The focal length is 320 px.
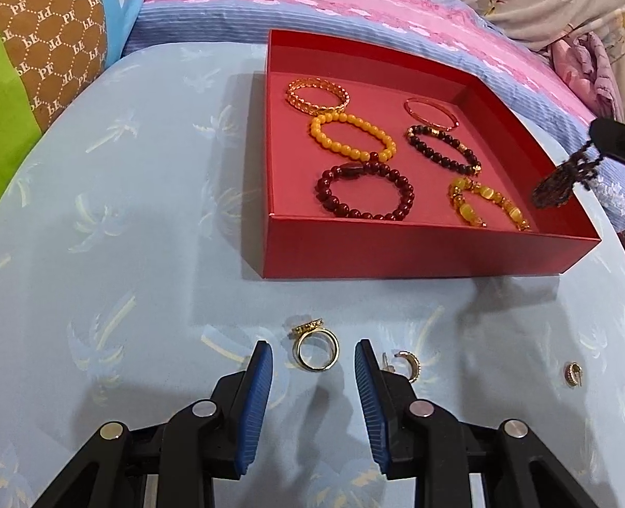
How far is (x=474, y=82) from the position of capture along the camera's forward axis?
0.984 feet

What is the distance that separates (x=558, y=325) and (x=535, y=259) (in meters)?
0.06

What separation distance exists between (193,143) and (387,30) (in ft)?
1.16

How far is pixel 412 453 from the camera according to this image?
64 millimetres

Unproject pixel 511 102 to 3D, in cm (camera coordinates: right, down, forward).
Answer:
(33.6, -26.0, 41.8)

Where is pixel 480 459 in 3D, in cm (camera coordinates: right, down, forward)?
(4.4, 5.2, 6.1)

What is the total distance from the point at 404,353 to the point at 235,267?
0.319 ft

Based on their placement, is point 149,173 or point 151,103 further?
point 151,103

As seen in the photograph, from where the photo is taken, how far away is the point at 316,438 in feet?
0.40

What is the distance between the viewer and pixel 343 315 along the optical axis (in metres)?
0.16

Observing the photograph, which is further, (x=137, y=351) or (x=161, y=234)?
(x=161, y=234)

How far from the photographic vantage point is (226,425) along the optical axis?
0.07 m

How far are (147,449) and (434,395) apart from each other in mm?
133

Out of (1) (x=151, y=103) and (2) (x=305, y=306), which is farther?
(1) (x=151, y=103)

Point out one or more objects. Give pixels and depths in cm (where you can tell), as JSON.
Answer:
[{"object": "gold earring", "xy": [408, 364], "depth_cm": 15.0}, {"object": "red tray", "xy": [431, 251], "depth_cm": 15.0}, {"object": "gold ring", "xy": [316, 350]}, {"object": "dark bead bracelet", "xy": [564, 180]}, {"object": "round table", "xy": [105, 290], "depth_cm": 13.8}]

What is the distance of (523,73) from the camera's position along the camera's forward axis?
1.647ft

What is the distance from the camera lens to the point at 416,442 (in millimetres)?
67

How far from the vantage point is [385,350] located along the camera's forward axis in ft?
0.50
